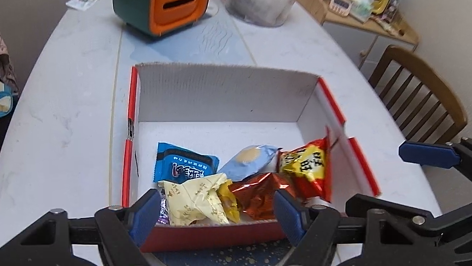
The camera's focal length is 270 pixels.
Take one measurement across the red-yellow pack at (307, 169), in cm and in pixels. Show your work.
True size: about 6.2 cm
Opposite edges: (278, 171), (326, 169)
Size in pixels = sqrt((326 - 278)^2 + (171 - 169)^2) = 48 px
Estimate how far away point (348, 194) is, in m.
0.313
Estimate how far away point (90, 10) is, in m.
0.615
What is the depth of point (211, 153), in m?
0.389
